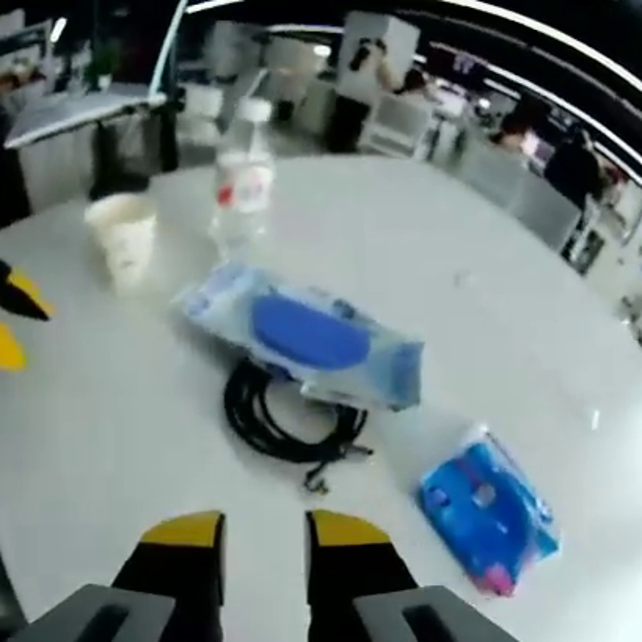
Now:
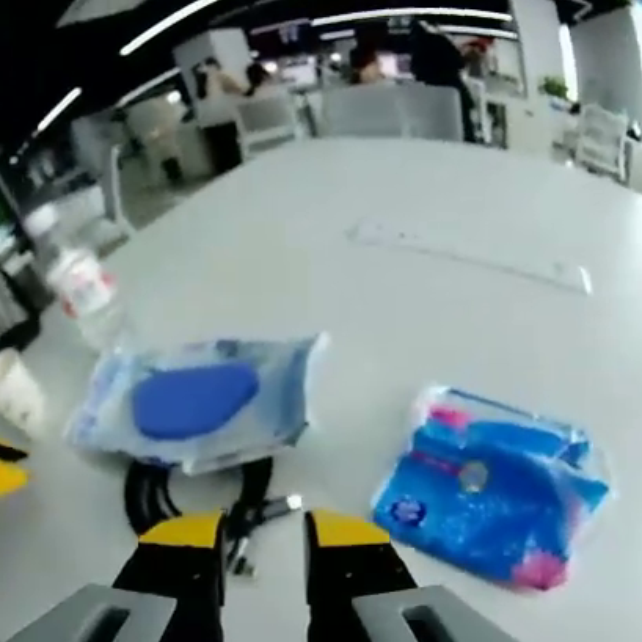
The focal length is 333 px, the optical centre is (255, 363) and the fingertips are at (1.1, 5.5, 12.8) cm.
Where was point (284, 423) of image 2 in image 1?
[395, 392]
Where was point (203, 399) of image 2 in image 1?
[321, 339]
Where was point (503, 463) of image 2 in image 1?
[506, 497]
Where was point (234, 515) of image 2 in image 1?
[326, 445]
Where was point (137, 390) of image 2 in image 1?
[257, 300]
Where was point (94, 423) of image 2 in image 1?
[208, 307]
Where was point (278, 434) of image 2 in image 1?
[388, 398]
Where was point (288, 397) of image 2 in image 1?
[399, 376]
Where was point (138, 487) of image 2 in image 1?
[239, 387]
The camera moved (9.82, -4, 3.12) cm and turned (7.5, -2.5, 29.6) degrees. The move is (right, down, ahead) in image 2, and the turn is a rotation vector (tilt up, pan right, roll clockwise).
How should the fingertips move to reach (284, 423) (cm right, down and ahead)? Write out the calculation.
Same point in image 1: (395, 392)
Lens distortion: too large to triangulate
Depth ≈ 18.9 cm
Right of the camera = (x − centre x) × depth ÷ focal length = (284 − 255) × 18.9 ÷ 333 = 1.6 cm
Down from the camera = (y − centre y) × depth ÷ focal length = (423 − 363) × 18.9 ÷ 333 = 3.4 cm
From the fingertips = (right, down, depth) − fingertips = (1.6, 3.4, 18.9) − (1.1, 5.5, 12.8) = (0.5, -2.1, 6.1) cm
If I closed now, would that point be between the fingertips? no
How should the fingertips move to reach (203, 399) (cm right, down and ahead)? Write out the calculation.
Same point in image 1: (321, 339)
Lens distortion: small
With the camera's turn undone = (321, 339) rotated by (-7.5, 2.5, -29.6) degrees = (326, 348)
Parallax in x = 326 − 203 = 123 px
Pixels from centre = 326 − 255 = 71 px
Depth = (focal length × move right − pixels from centre × move ahead) ÷ parallax = (333 × 9.82 − 71 × 3.12) ÷ 123 = (3270.06 − 221.52) ÷ 123 = 3048.54 ÷ 123 = 24.8 cm
Right of the camera = (x − centre x) × depth ÷ focal length = (203 − 255) × 24.8 ÷ 333 = -3.9 cm
Down from the camera = (y − centre y) × depth ÷ focal length = (399 − 363) × 24.8 ÷ 333 = 2.7 cm
From the fingertips = (right, down, depth) − fingertips = (-3.9, 2.7, 24.8) − (1.1, 5.5, 12.8) = (-5.0, -2.8, 12.0) cm
If I closed now, would that point be between the fingertips? no
